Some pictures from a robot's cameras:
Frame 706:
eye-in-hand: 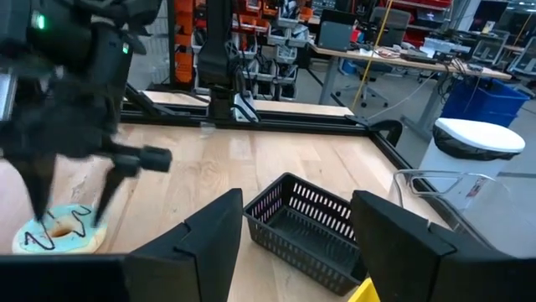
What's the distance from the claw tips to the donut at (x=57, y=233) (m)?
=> 0.307m.
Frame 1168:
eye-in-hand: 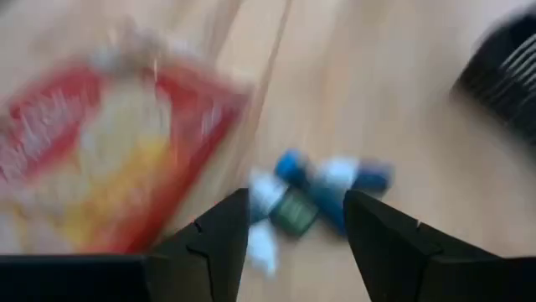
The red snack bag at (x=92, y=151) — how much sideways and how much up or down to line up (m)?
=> Left: 0.100m / up: 0.008m.
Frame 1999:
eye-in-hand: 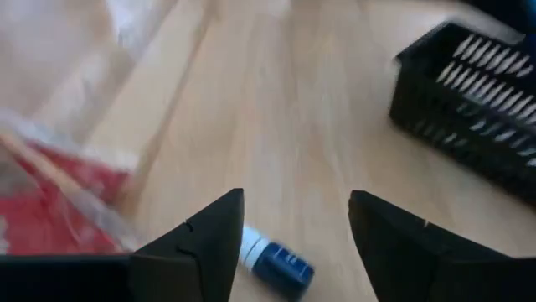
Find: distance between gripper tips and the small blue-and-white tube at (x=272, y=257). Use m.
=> 0.032m.
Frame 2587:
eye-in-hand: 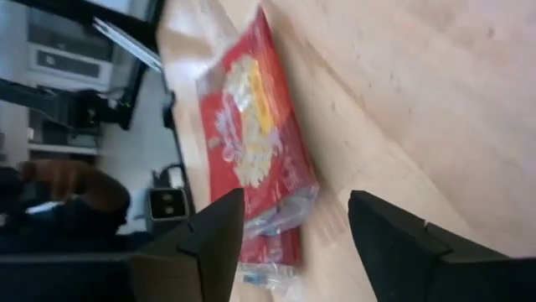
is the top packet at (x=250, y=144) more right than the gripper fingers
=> No.
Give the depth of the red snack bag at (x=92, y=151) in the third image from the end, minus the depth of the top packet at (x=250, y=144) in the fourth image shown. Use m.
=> -0.066m.
